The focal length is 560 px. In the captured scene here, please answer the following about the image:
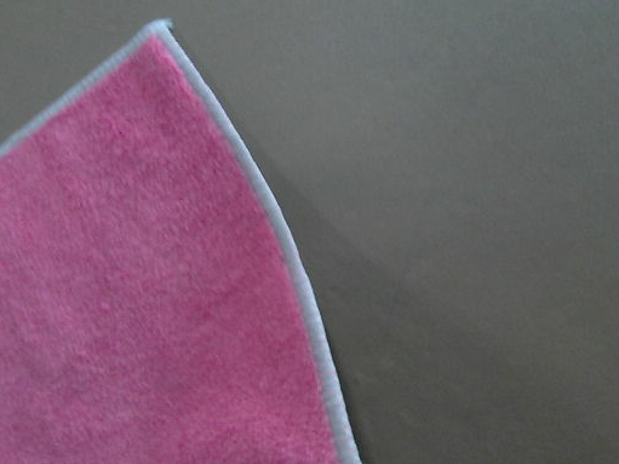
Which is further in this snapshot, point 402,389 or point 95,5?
point 95,5

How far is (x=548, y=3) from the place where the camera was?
0.224 metres

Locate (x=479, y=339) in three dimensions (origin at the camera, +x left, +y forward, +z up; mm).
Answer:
(-66, 216, -42)

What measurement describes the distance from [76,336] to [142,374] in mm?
36

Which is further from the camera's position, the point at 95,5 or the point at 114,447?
the point at 95,5

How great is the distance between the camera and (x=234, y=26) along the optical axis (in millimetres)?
255

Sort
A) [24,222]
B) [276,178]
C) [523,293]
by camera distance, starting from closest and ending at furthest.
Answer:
[523,293] → [276,178] → [24,222]

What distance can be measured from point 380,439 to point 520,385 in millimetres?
58

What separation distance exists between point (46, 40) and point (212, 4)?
8.6cm

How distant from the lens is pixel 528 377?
0.691 feet

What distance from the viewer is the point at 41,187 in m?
0.266

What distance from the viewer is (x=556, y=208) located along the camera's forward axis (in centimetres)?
21.5

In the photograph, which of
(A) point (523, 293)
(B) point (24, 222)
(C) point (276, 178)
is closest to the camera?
(A) point (523, 293)

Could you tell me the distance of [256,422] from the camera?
23.0 cm

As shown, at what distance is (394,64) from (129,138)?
12.2 centimetres

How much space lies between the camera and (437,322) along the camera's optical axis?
8.68 inches

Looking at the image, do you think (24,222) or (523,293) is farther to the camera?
(24,222)

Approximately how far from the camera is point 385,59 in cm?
23.7

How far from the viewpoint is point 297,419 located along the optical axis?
22.7cm

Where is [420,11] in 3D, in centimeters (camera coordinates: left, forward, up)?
(-4.7, 23.6, 9.2)

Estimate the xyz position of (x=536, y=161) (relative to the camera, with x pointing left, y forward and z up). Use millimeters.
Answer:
(-89, 218, 28)

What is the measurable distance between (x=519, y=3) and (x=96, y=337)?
229 millimetres

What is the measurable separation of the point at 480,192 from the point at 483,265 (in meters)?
0.030
